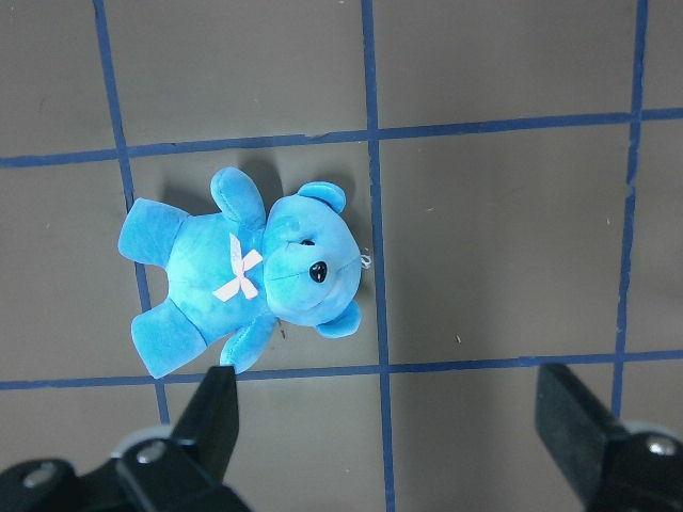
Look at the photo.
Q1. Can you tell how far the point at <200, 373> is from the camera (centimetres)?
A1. 50.1 cm.

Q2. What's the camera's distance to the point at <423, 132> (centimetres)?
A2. 45.5 cm.

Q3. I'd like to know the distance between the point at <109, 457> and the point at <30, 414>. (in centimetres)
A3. 9.3 cm.

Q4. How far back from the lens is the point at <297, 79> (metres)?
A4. 0.450 m.

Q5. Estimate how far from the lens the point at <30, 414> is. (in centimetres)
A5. 51.5 cm.

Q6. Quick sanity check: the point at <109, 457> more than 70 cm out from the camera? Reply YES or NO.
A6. NO.

